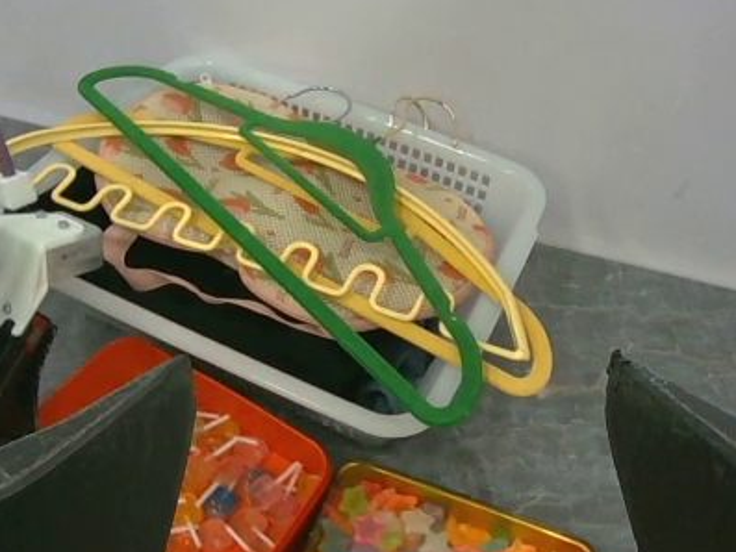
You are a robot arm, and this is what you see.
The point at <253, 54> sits 62.6 centimetres from the camera.
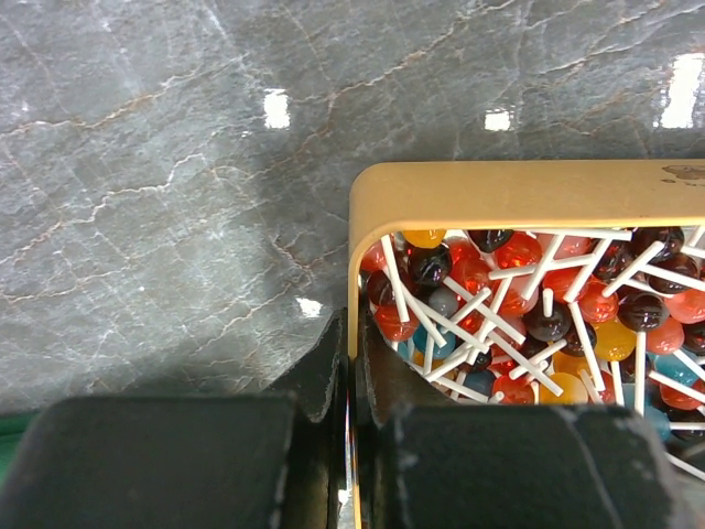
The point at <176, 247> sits 14.2 centimetres from the camera.
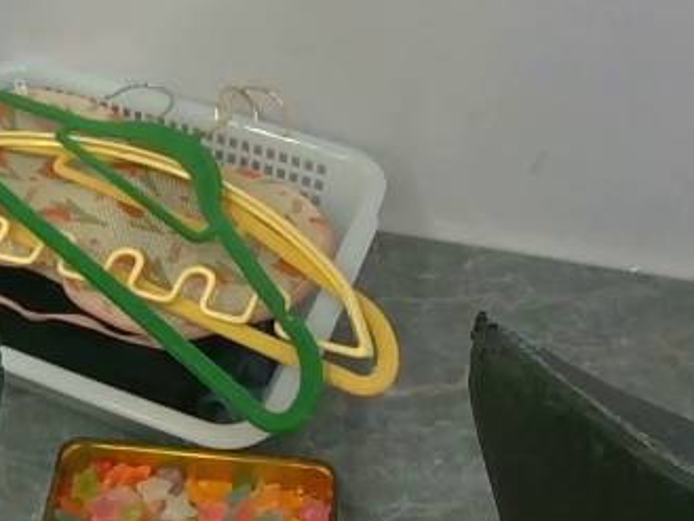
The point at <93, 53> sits 63.6 centimetres from the camera.
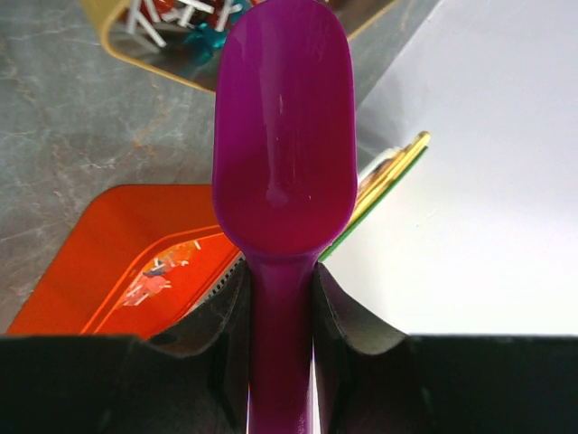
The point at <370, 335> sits 7.3 centimetres from the camera.
